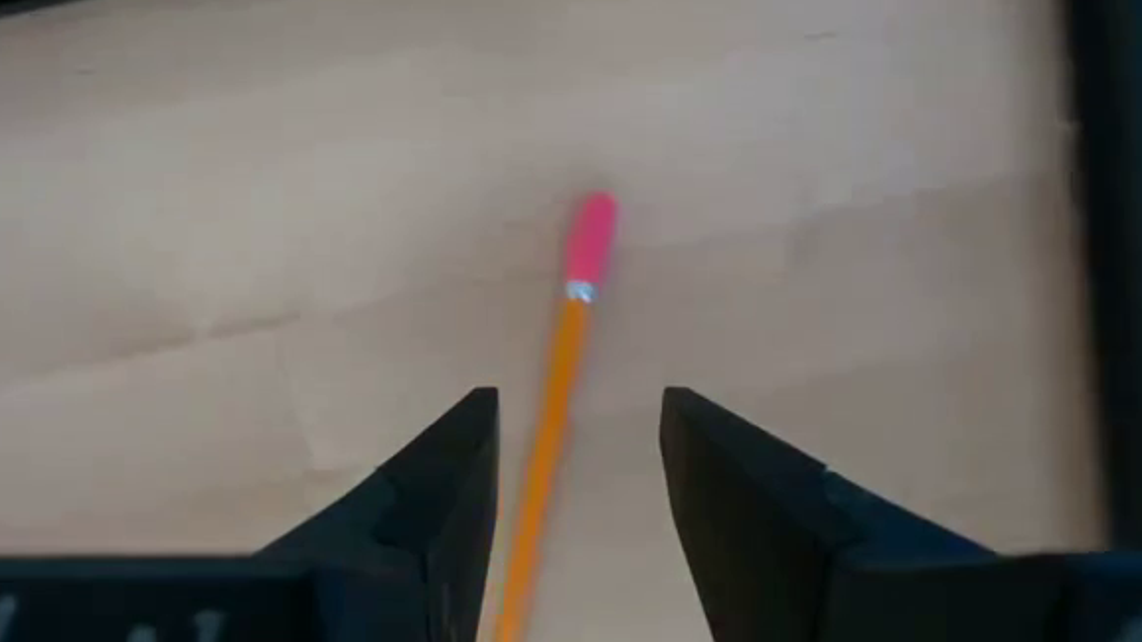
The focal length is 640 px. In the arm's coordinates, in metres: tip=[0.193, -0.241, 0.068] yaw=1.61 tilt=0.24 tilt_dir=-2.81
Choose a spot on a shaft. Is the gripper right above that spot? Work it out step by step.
Shaft: at (546, 425)
Spot straight below the gripper: (587, 334)
Error right in the picture ≈ -0.012 m
Error up in the picture ≈ -0.029 m
Picture right, in the arm's axes = (cos(yaw), sin(yaw)) = (cos(1.61), sin(1.61)) = (-0.039, 0.999)
Picture up, in the arm's axes = (-sin(yaw), cos(yaw)) = (-0.999, -0.039)
Move = error right · picture right + error up · picture up = -0.012 · (-0.039, 0.999) + (-0.029) · (-0.999, -0.039) = (0.029, -0.011) m
Target = tip + move = (0.193, -0.241) + (0.029, -0.011) = (0.222, -0.252) m
Length of the move = √(0.029² + (-0.011)²) = 0.031 m
Lined up (within 0.02 m)? 0.031 ≥ 0.02, so no
